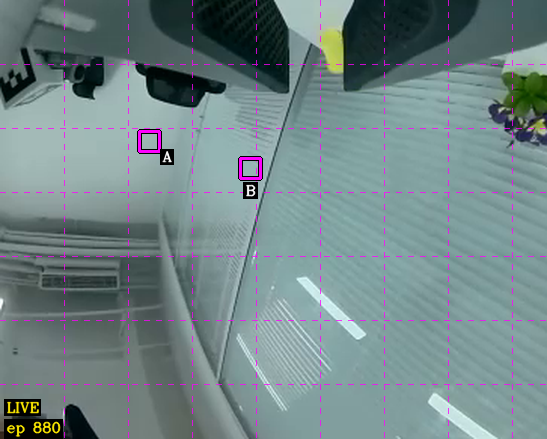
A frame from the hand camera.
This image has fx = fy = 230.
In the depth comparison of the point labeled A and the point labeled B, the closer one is the point labeled B.
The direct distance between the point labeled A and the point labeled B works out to 215 centimeters.
